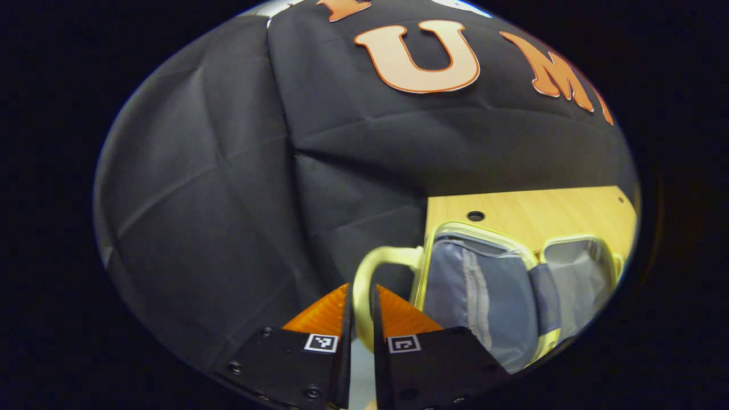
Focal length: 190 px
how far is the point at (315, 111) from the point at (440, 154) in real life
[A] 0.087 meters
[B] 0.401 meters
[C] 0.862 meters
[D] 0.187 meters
[B]
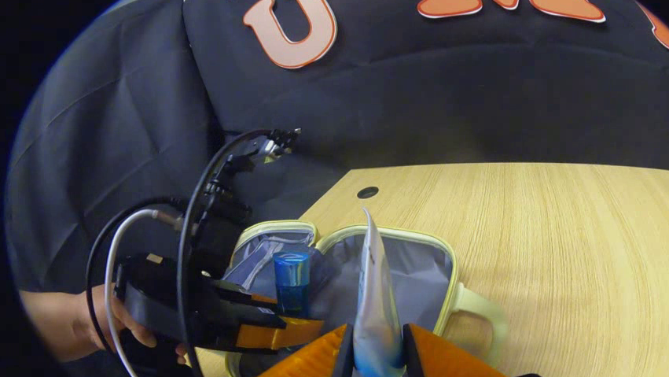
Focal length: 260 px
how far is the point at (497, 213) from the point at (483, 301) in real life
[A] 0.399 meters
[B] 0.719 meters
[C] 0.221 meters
[C]
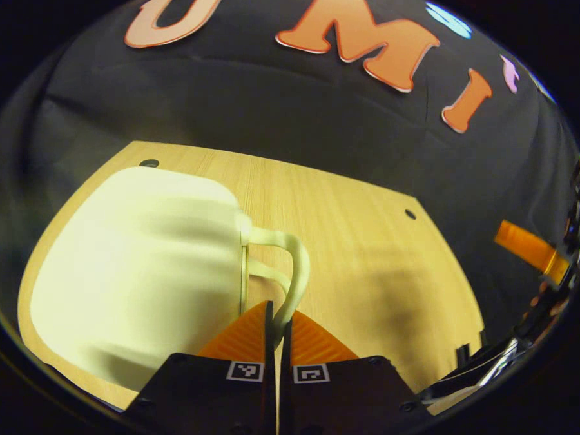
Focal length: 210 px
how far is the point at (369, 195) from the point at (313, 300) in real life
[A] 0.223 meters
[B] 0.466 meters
[B]
